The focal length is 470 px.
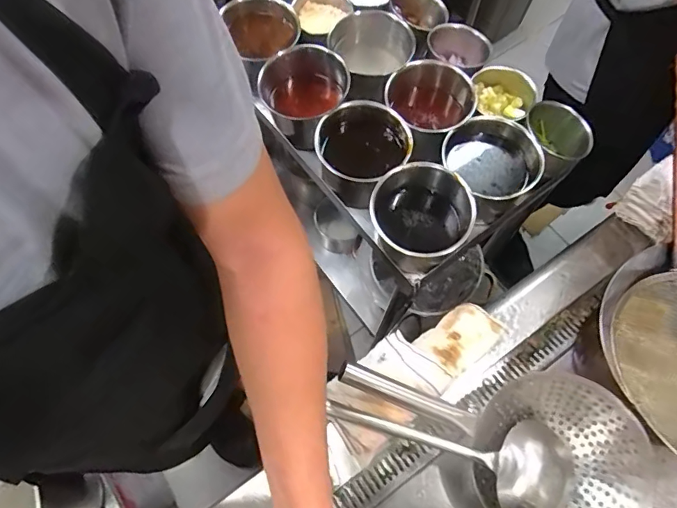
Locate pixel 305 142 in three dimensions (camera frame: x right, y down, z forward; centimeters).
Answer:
(-6.0, -19.9, 83.5)

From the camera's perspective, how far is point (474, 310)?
2.450 ft

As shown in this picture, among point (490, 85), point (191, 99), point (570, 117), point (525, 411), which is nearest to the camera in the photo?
point (191, 99)

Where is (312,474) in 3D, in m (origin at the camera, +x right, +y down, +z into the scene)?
(-0.021, 0.183, 0.387)

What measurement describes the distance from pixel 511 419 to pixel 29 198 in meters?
0.69

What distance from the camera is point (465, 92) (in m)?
0.86

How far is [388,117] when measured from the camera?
81.3cm

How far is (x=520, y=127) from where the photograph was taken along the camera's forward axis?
78.0cm

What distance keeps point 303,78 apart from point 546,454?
759 millimetres

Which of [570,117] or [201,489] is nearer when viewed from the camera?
[570,117]

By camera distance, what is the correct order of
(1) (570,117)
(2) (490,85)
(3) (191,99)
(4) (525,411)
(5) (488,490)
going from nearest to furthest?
(3) (191,99)
(5) (488,490)
(4) (525,411)
(1) (570,117)
(2) (490,85)

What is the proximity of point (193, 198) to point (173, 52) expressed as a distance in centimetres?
9.3

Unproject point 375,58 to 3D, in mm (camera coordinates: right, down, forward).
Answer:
(78, -412, 985)

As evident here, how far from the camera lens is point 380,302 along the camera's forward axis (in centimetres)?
109.9

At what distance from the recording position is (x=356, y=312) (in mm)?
1347

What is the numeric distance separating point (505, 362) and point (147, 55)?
714 mm

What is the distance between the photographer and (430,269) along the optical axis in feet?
2.59

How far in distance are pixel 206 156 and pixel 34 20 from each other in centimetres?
11.5

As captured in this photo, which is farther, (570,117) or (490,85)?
(490,85)

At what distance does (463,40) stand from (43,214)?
2.869 ft

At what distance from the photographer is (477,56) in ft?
3.01

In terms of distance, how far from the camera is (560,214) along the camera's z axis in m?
1.70

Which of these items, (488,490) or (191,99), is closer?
(191,99)
